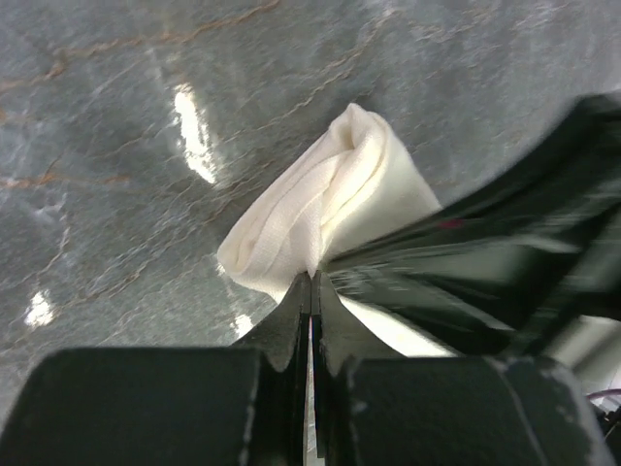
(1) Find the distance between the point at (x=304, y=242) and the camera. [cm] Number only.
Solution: 14.3
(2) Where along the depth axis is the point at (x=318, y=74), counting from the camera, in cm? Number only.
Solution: 14.8
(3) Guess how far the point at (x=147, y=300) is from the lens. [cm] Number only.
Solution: 14.6
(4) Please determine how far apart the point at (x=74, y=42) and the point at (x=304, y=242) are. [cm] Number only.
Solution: 9.3
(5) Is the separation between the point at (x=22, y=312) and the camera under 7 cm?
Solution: no
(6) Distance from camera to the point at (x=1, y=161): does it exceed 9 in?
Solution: no
